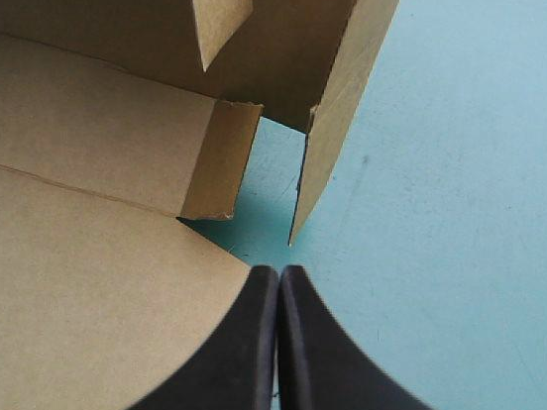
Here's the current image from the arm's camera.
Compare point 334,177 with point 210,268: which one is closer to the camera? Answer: Point 210,268
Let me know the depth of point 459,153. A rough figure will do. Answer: 46cm
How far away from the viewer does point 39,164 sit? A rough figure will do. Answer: 38cm
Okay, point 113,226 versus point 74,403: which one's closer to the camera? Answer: Point 74,403
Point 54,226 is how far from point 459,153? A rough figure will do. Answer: 36cm
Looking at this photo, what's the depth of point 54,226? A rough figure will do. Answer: 37cm
